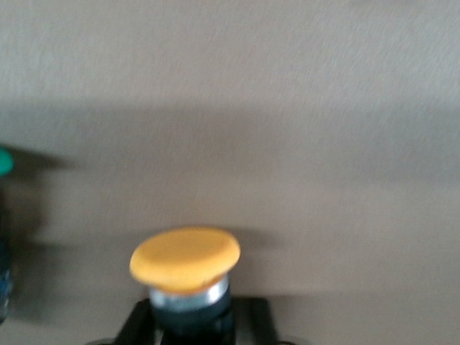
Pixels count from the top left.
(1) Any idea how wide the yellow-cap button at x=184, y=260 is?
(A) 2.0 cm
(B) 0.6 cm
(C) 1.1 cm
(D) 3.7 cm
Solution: D
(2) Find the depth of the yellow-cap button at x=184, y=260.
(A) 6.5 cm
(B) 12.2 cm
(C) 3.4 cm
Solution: B
